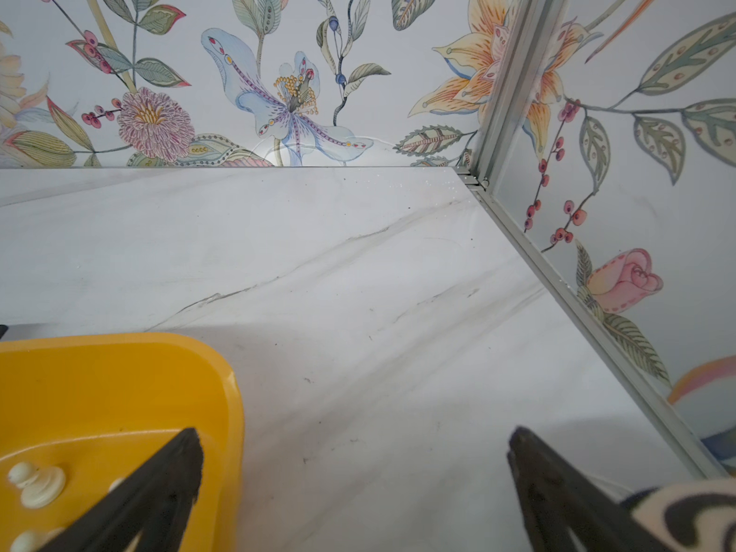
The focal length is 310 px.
(1) OK, so which way does the white pawn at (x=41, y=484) need to be slid to line up with the gripper, left or right in this view? Return JSON.
Solution: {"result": "right"}
(2) In the picture, do the jaws of the gripper sit to the left or to the right of the yellow bin at (x=79, y=404)? Return JSON.
Solution: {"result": "right"}
